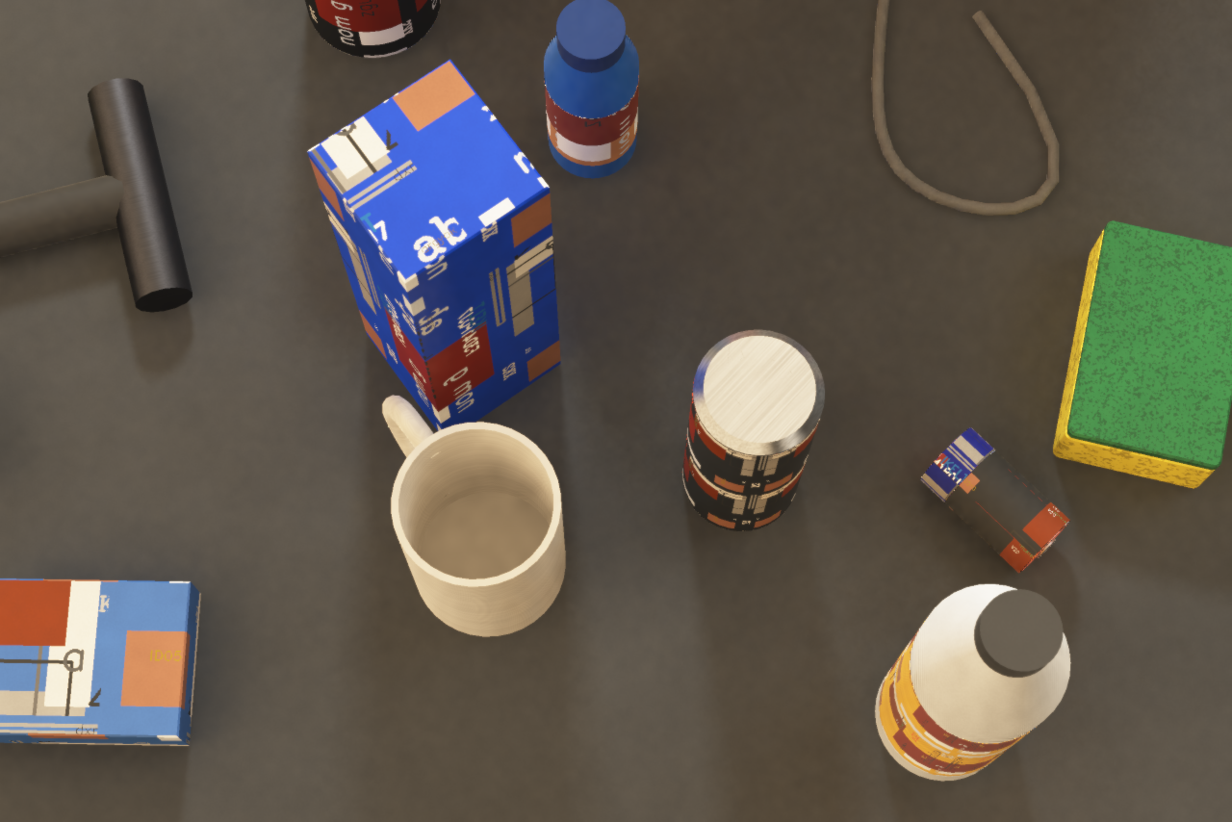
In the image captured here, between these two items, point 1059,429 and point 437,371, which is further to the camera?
point 1059,429

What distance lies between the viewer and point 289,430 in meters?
0.981

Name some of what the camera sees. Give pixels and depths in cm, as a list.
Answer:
- can (751, 428): 84.3 cm
- bottle (591, 89): 93.6 cm

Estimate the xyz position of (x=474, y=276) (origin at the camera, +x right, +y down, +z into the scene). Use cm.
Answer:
(-5.5, -5.2, 82.0)

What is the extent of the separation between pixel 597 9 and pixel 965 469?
260 mm

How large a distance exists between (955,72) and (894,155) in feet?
0.187

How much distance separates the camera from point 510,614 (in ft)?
3.008

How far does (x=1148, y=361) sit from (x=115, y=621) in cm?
47.3

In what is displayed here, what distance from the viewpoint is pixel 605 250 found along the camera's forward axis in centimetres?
100.8

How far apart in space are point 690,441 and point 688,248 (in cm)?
14.5

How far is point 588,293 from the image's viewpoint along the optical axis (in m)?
1.002

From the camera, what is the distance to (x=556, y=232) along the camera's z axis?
101.1 centimetres

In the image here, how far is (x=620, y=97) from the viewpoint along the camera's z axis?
94.5 cm

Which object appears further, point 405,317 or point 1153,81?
point 1153,81

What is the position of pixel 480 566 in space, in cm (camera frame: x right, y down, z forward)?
(-6.1, 7.0, 95.9)

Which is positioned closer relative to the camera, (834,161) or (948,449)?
(948,449)

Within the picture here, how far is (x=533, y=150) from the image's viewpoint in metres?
1.023

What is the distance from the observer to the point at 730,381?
33.40 inches
